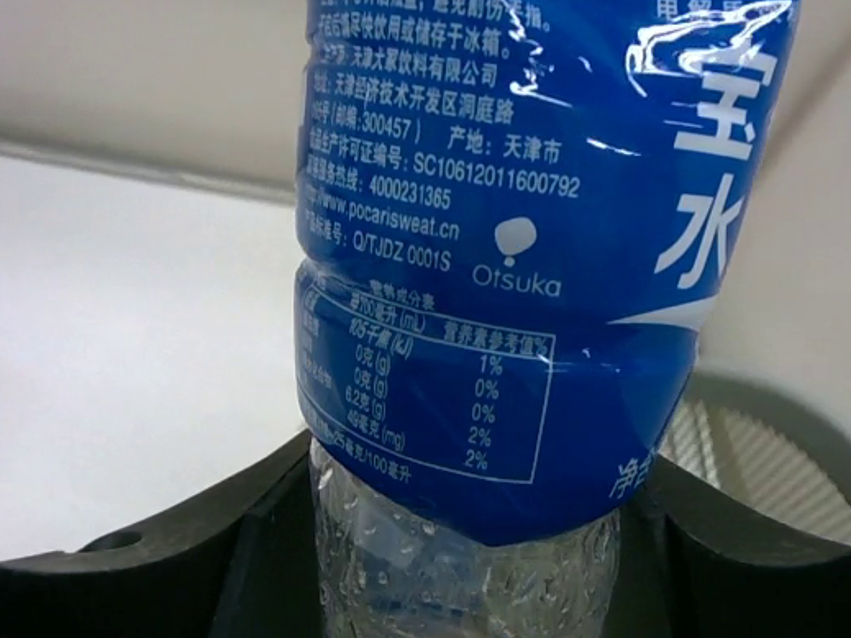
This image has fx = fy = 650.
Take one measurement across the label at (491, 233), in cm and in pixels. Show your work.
True span ≈ 5.7 cm
Opposite edges: (299, 221), (731, 250)
Span in the image = sqrt((731 - 299)^2 + (250 - 221)^2) = 433 px
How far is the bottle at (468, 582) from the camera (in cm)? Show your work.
True span ≈ 4.6 cm
Opposite edges: (322, 582), (614, 582)
Span in the image = 614 - 322 = 292 px
Depth = focal length * true span / span in the image = 650 * 4.6 / 292 = 10.2 cm
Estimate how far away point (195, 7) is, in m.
0.64
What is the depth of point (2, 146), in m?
0.75
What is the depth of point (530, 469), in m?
0.08
